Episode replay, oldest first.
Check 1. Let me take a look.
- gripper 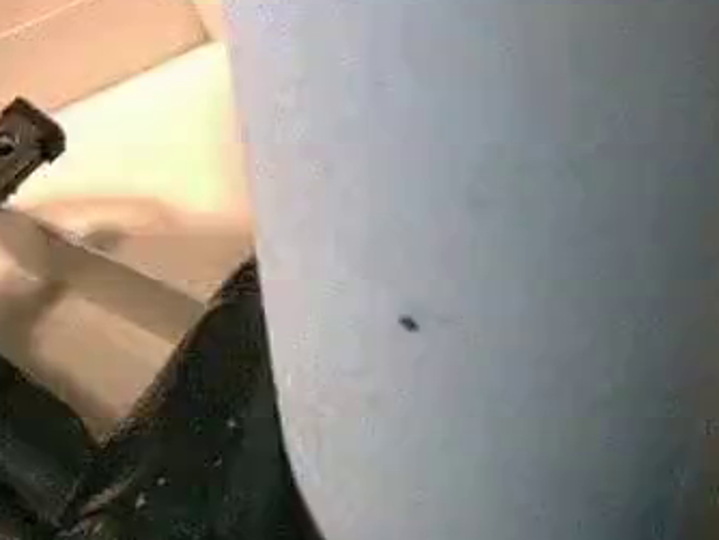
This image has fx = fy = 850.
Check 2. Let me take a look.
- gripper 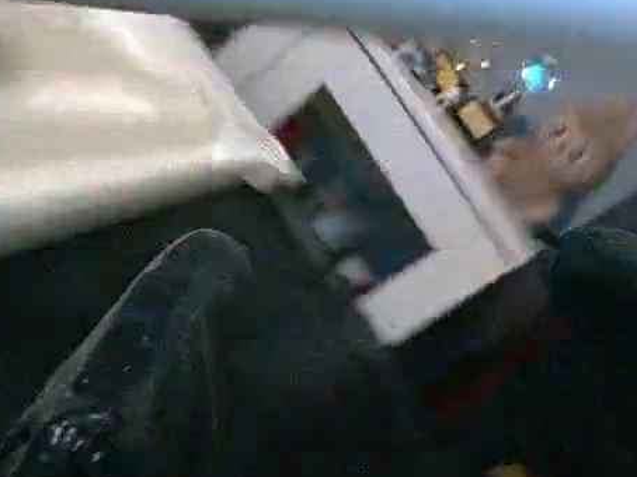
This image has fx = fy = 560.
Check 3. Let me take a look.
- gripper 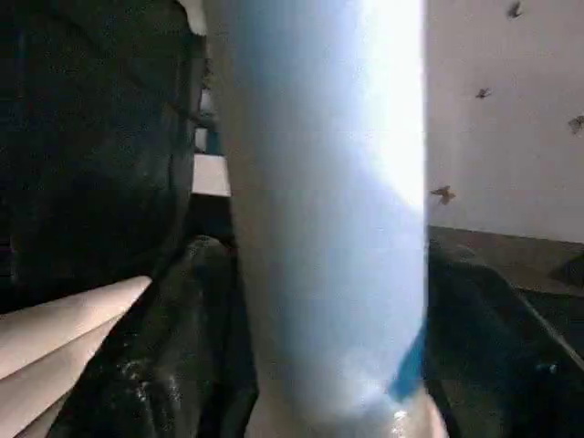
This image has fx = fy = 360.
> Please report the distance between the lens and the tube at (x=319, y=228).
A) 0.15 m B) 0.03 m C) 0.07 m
C
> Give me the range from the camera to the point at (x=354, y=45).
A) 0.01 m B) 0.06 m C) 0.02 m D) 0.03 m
B
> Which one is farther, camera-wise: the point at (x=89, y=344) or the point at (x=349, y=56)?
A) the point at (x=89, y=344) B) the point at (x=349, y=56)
A
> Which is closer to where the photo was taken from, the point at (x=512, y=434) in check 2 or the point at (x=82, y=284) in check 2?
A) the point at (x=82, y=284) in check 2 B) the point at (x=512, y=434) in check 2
A
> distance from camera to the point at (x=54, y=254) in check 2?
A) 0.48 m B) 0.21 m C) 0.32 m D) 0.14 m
C
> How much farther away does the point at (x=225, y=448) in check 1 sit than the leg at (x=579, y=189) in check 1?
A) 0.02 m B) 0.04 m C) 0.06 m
A
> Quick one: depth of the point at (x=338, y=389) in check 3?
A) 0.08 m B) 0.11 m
A
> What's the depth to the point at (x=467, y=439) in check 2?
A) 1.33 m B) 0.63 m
B
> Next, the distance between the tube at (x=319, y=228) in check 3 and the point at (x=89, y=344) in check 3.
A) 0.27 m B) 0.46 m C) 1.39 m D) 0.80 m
A
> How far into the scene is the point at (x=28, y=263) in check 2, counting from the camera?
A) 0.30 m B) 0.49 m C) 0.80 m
A
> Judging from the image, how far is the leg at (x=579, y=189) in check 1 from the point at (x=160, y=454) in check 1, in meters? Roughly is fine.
0.04 m
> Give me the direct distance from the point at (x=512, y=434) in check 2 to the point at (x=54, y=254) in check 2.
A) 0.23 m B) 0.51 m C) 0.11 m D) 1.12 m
B
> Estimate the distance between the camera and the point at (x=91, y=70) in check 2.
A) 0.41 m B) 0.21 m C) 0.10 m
A
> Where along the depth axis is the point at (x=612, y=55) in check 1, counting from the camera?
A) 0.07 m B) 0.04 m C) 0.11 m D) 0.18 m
B
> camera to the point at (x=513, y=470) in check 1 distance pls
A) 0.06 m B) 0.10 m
A
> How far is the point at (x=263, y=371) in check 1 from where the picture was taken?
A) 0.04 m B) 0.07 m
B
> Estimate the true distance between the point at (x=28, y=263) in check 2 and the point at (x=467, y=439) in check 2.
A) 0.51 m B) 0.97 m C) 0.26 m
A
